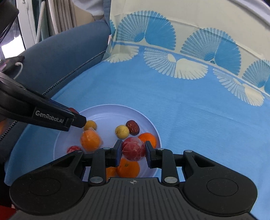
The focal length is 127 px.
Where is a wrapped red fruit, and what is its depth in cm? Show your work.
Pixel: (133, 150)
Endpoints: (132, 161), (134, 137)
Size in the image = √((134 - 132)² + (161 - 137)²) = 24 px
Physical size ≈ 2.6 cm
Distance = focal length × physical size / size in the image = 127 × 2.6 / 24 = 13.8 cm
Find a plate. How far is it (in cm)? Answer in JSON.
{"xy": [152, 128], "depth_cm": 23.9}
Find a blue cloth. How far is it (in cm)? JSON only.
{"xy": [194, 109], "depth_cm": 30.3}
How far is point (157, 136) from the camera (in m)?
0.222
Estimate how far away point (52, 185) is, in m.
0.045
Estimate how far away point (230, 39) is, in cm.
33.3
